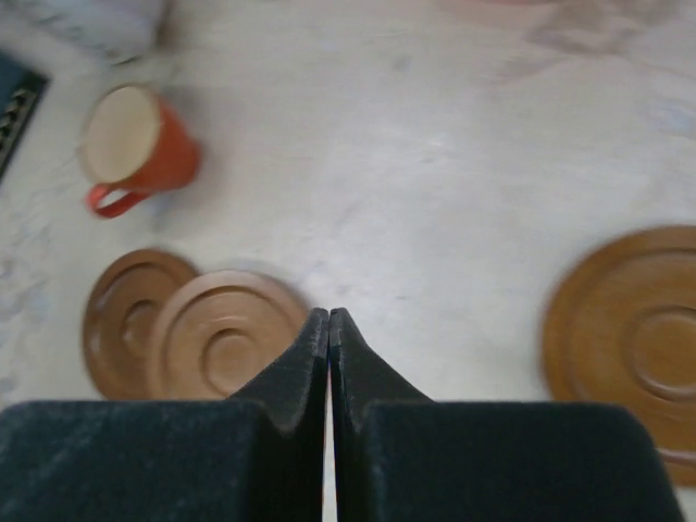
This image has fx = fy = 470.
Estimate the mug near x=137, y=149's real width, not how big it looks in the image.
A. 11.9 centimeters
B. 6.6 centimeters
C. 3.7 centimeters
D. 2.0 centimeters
B
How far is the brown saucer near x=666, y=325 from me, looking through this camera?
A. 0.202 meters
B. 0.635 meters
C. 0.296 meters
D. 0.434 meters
A
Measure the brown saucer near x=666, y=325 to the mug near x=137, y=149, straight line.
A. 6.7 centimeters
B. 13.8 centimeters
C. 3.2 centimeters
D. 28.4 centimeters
D
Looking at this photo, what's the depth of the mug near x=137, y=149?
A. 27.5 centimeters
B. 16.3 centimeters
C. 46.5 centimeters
A
